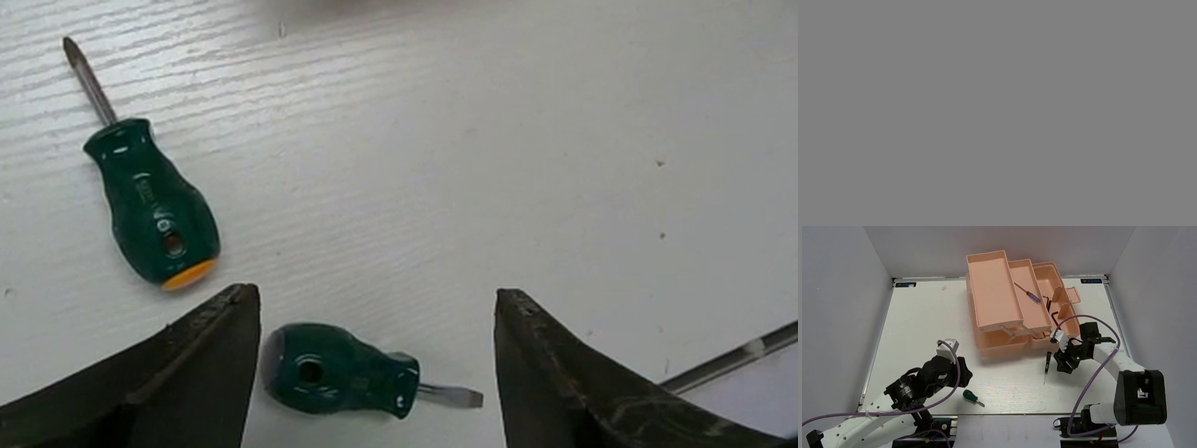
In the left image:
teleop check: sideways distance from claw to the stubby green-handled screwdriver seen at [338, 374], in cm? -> 1.7 centimeters to the left to line up with the stubby green-handled screwdriver seen at [338, 374].
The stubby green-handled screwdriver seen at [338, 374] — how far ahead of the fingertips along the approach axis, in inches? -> Roughly 1.5 inches ahead of the tips.
